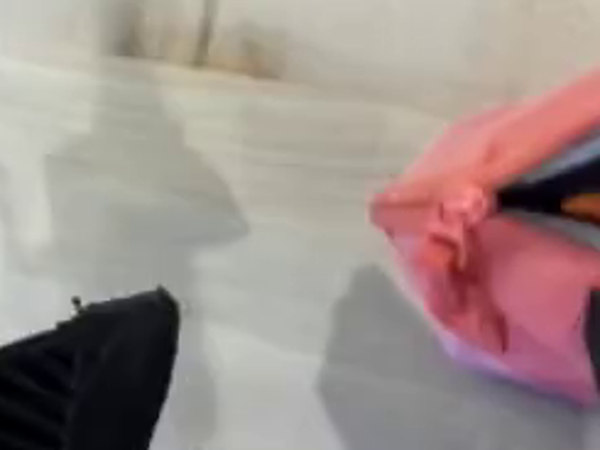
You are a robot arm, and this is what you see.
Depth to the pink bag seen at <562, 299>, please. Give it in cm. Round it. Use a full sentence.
Looking through the camera, the pink bag seen at <562, 299> is about 21 cm away.
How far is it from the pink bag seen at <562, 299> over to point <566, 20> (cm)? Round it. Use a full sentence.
The actual distance between the pink bag seen at <562, 299> and point <566, 20> is close to 11 cm.
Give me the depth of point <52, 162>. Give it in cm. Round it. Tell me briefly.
The z-distance from the camera to point <52, 162> is 37 cm.
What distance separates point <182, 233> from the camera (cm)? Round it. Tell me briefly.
The camera is separated from point <182, 233> by 34 cm.
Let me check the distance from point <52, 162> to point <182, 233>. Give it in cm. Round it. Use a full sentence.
The segment joining point <52, 162> and point <182, 233> has a length of 7 cm.
